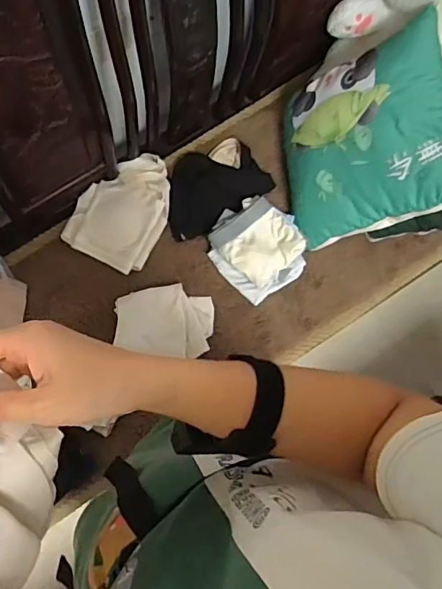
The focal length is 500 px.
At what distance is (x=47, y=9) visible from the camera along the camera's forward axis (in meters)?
0.627

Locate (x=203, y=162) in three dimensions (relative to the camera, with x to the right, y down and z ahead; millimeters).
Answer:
(-44, -283, 1076)

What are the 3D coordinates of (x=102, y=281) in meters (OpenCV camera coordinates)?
(-0.245, -0.027, 0.985)

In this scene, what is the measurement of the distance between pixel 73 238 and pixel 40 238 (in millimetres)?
101

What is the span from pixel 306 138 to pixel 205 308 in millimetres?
388

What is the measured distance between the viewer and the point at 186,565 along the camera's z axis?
352 millimetres

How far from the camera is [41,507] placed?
35.5 cm

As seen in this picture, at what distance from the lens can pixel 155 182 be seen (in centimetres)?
102.4

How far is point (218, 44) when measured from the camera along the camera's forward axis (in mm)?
897

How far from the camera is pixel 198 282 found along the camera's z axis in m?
1.035

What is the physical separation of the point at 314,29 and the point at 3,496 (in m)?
1.043

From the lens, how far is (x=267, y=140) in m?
1.112

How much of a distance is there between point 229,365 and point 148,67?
62.5cm

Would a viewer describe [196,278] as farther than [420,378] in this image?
No

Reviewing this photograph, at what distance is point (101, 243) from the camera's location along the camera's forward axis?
0.992m

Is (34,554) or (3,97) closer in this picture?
(34,554)

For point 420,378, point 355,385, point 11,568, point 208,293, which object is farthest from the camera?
point 420,378

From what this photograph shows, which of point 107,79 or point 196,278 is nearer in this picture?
point 107,79

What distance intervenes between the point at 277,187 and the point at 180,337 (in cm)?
40.1

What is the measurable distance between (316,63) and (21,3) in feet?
2.346

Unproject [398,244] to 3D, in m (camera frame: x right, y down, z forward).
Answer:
(0.356, -0.105, 1.112)

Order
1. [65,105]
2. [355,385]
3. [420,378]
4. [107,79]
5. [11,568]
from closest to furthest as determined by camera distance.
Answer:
1. [11,568]
2. [355,385]
3. [65,105]
4. [107,79]
5. [420,378]

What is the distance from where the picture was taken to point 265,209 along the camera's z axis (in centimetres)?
102.5
